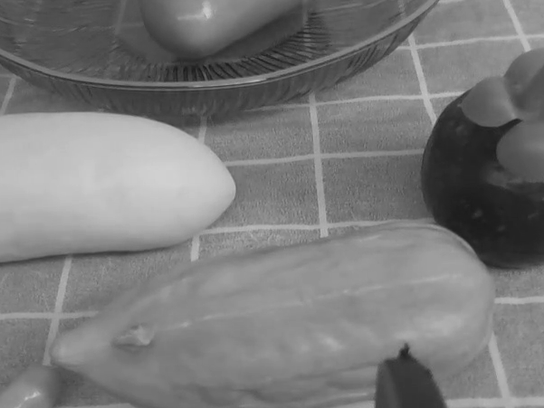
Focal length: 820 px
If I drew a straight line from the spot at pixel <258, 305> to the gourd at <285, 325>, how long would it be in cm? Roughly 0.9 cm.
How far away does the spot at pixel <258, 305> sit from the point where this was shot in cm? Roughly 22.8 cm.
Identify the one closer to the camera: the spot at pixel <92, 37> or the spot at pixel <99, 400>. The spot at pixel <99, 400>.
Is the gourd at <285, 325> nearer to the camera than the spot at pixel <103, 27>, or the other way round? The gourd at <285, 325>.
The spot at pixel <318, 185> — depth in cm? Roughly 33.0 cm.
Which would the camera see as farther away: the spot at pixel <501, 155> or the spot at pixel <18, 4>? The spot at pixel <18, 4>.
